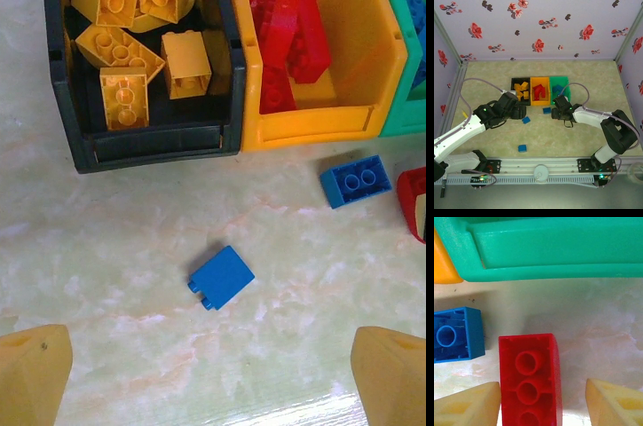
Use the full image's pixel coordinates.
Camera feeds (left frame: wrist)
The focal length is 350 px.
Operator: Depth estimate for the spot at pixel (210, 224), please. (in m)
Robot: 0.280 m.
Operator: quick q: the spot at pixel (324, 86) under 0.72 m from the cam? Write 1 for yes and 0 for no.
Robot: 1
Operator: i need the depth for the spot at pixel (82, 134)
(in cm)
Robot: 22.5 cm from the camera.
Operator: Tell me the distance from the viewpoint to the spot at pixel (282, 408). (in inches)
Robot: Somewhere near 10.3 in.
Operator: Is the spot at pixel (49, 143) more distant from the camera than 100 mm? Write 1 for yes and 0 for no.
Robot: 1
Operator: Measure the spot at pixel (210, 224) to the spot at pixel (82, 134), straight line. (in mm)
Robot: Around 117 mm, point to point.
